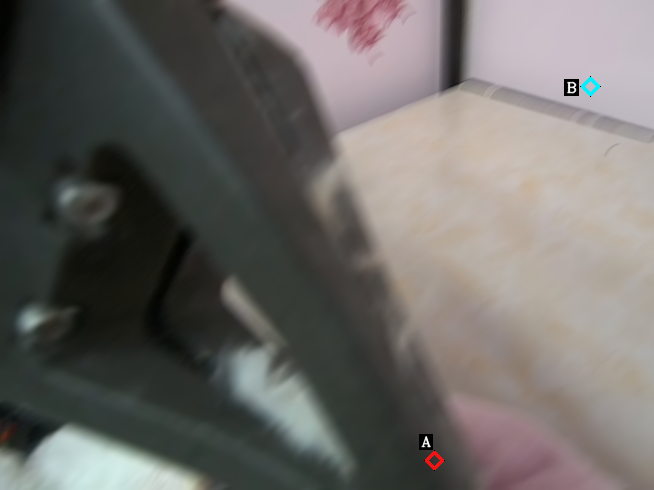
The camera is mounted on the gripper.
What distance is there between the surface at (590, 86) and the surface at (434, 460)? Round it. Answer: 27 inches
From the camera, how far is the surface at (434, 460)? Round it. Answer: 2 inches
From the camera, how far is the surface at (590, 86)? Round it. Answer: 22 inches
